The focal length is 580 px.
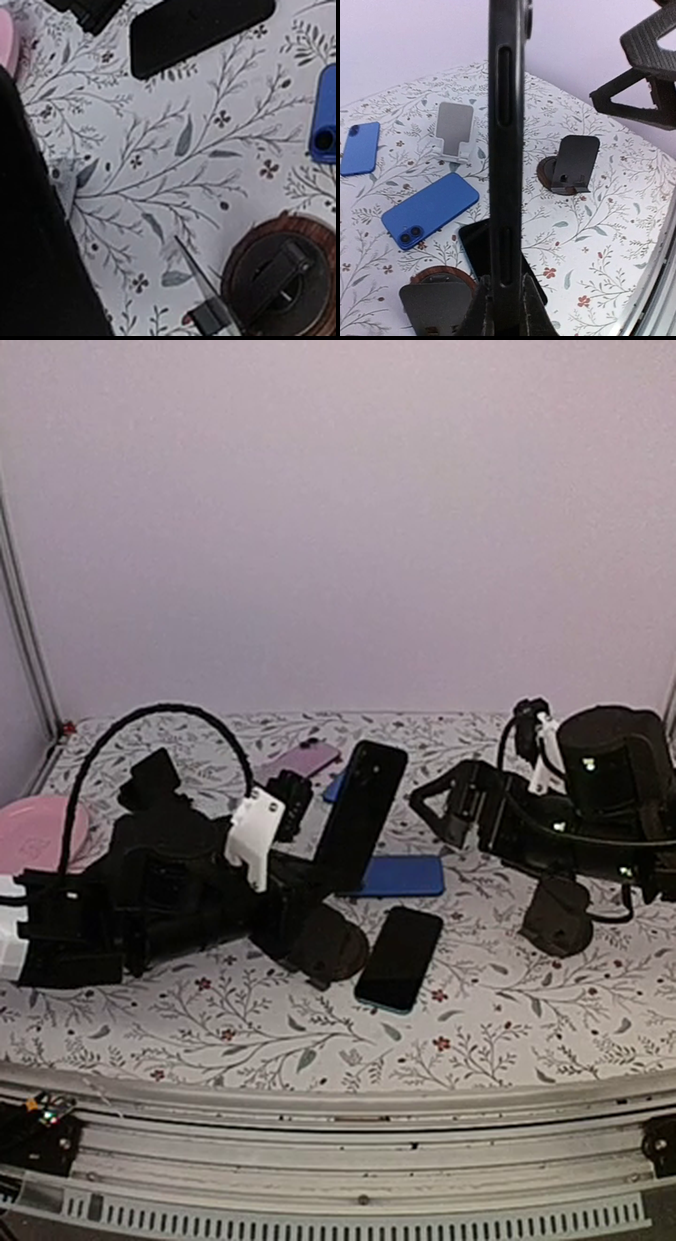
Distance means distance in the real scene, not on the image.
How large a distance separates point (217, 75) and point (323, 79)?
0.099 m

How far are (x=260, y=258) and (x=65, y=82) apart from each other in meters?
0.312

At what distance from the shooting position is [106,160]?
1.670 ft

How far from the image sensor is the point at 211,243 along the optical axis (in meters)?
0.412

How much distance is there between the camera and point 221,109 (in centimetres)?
44.4

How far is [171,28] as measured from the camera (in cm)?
49.8

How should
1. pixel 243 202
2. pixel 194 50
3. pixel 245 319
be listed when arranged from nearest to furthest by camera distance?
pixel 245 319 → pixel 243 202 → pixel 194 50

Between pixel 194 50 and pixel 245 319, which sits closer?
pixel 245 319

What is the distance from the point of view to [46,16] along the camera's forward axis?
2.133 feet

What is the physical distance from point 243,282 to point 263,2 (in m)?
0.217

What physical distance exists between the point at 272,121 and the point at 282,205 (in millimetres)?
65

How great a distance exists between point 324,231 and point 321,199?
0.024m

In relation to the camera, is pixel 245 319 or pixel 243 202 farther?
pixel 243 202

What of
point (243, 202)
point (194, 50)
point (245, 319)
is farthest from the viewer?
point (194, 50)

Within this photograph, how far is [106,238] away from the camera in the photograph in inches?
18.85

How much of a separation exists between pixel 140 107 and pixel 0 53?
0.265 metres

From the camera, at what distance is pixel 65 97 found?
0.579m

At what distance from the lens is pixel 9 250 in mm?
142

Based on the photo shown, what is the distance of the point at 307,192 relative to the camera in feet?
1.231

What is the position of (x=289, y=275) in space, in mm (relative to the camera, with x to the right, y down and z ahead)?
(72, 65, 340)

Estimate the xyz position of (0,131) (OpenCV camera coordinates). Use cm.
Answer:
(-3.5, -0.7, 11.7)

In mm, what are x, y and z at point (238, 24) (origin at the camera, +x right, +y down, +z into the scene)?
(57, -114, 451)
